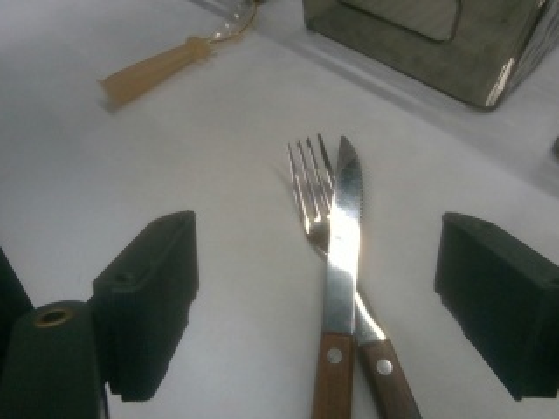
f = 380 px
> Can you tell how far the spot at pixel column 172, row 159 is from the camera in mm? A rough figure will do.
~226 millimetres.
> Please report the distance between the lens and the fork at column 308, row 178. In mm, please. A rough figure will do.
~207 millimetres.
> 160 millimetres: is the spot at pixel column 449, row 93 farther than that from the camera?
Yes.
> How far does the spot at pixel column 172, row 159 sit from the knife at column 341, row 236 in mm? A rough figure will do.
~113 millimetres.
> distance from camera to the knife at column 341, row 236 in mm? A rough figure will do.
~178 millimetres.
> What's the z-distance of the spot at pixel column 166, row 74 from the camera in mm? A rough figure will do.
~265 millimetres.
